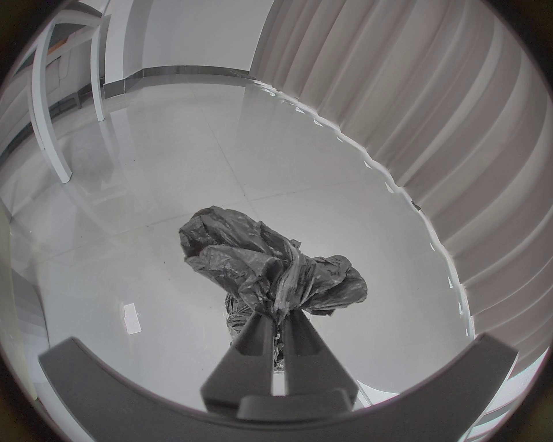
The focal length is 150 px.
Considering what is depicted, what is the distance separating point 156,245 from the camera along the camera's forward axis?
0.575 feet

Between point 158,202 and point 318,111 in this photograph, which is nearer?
point 158,202

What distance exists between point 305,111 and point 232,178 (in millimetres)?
982

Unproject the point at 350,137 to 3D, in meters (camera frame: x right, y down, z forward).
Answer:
(0.427, -0.488, 0.742)

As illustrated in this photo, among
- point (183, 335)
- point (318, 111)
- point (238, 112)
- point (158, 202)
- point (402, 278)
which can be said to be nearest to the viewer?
point (183, 335)

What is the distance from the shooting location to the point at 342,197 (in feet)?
1.270

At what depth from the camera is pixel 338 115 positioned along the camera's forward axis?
0.778 m

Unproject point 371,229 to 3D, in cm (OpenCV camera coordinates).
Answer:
(25.0, 2.3, 35.2)

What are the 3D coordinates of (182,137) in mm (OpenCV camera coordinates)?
(-260, -228, 330)

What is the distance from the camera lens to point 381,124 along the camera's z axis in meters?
0.592

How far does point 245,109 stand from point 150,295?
0.751 meters

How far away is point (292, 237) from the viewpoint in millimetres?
262

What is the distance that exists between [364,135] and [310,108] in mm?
475

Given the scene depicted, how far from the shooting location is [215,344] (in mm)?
136

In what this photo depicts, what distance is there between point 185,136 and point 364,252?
53.9 cm

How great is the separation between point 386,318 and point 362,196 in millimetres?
351

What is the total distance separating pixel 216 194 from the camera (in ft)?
0.852

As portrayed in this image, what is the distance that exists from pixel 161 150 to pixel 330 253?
441 millimetres

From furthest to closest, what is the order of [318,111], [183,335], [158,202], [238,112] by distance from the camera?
1. [318,111]
2. [238,112]
3. [158,202]
4. [183,335]

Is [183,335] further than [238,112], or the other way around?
[238,112]

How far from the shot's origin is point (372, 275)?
0.268m

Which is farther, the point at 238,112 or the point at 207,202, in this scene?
the point at 238,112

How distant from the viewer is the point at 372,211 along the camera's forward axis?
1.335ft
